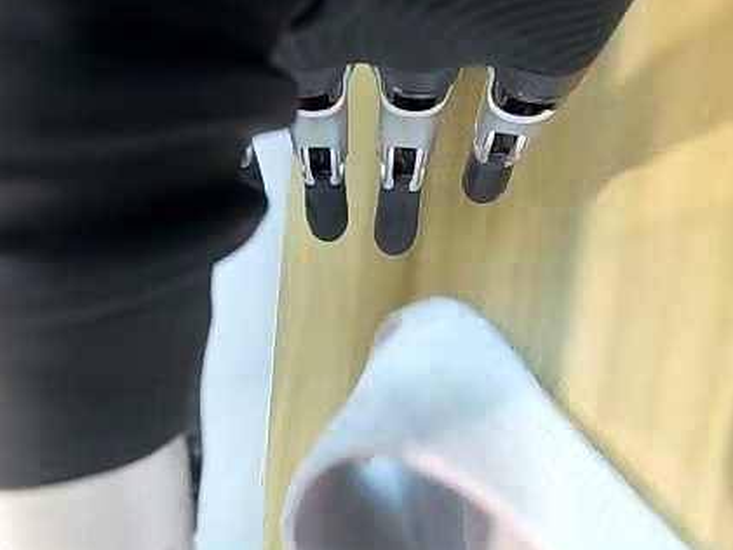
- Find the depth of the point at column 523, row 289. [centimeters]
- 17.5 cm
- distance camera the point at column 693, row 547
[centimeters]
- 10.3 cm
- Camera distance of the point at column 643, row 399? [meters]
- 0.118 m
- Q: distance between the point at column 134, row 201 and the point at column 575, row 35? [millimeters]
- 66 mm
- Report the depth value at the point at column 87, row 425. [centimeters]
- 5.3 cm
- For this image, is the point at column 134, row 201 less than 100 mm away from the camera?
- yes
